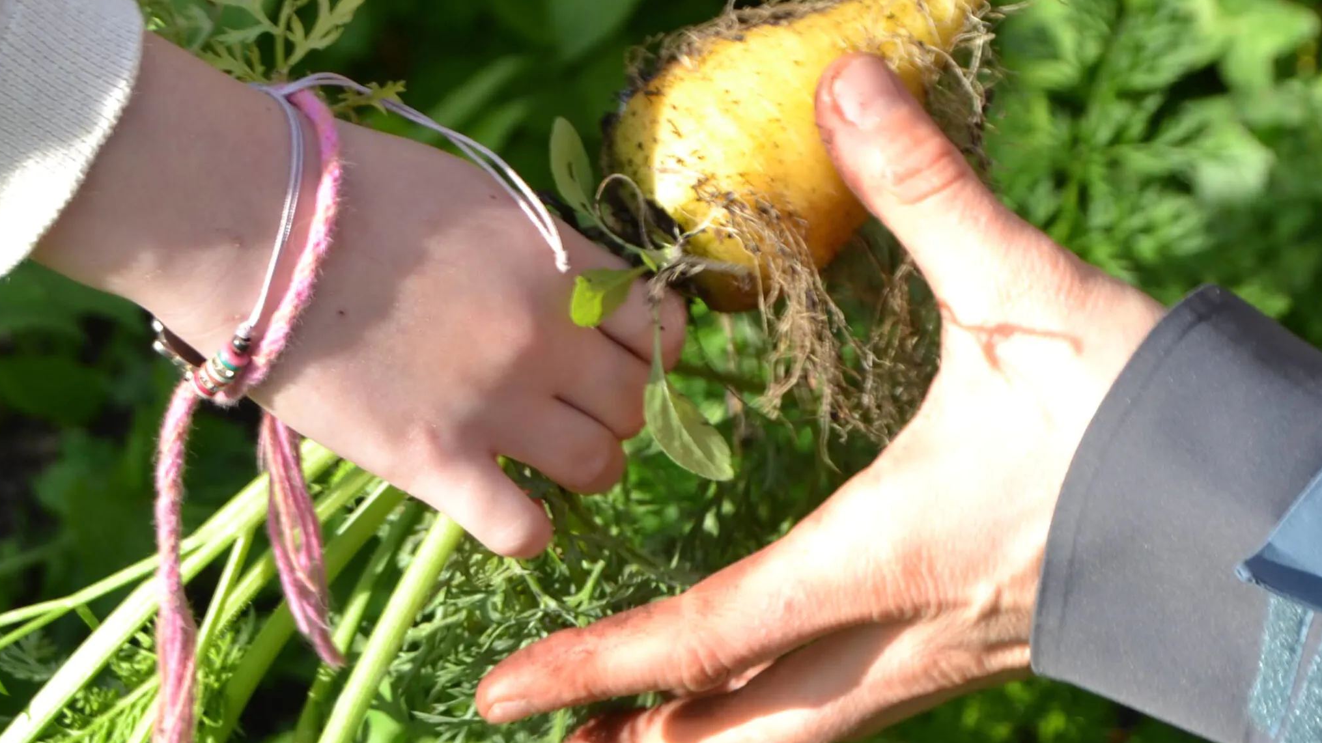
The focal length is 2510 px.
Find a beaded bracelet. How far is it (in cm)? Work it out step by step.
Position in the image: (246, 331)
Endpoints: (199, 391), (296, 111)
Apparent size = √((296 - 199)² + (391 - 111)²) = 296 px
Real size ≈ 6.2 cm
Depth = focal length · real size / apparent size = 2510 · 6.2 / 296 = 52.6 cm
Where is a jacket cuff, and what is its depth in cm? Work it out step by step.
Position in the image: (1186, 514)
Endpoints: (1123, 701), (1256, 311)
Apparent size = √((1256 - 1123)² + (701 - 311)²) = 412 px
Real size ≈ 8.4 cm
Depth = focal length · real size / apparent size = 2510 · 8.4 / 412 = 51.2 cm
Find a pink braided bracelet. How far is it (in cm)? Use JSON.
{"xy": [274, 433], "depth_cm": 57.0}
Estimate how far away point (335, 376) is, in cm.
53.1
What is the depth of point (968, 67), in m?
0.614
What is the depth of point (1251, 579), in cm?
50.0
